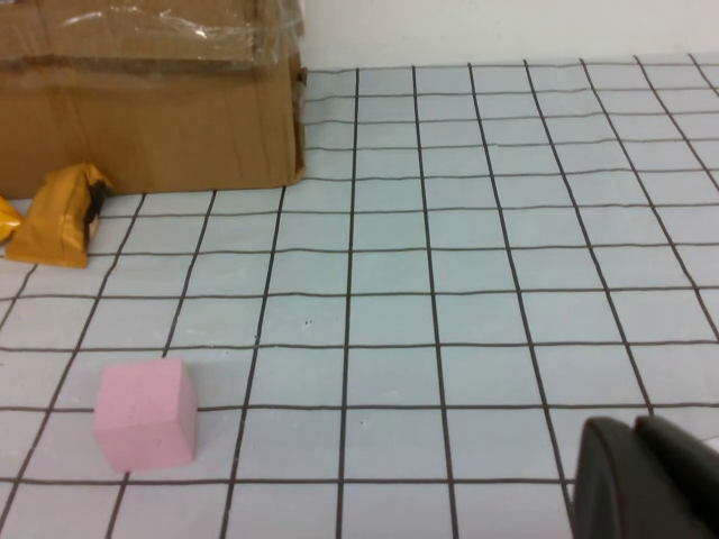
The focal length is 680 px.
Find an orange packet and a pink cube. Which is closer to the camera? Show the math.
Orange packet: pixel (62, 212), depth ≈ 41.8 cm
Pink cube: pixel (146, 412), depth ≈ 31.2 cm
Depths: 31.2 < 41.8
Closer: pink cube
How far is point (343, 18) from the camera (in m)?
0.613
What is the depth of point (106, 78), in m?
0.411
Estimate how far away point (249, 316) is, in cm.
40.9
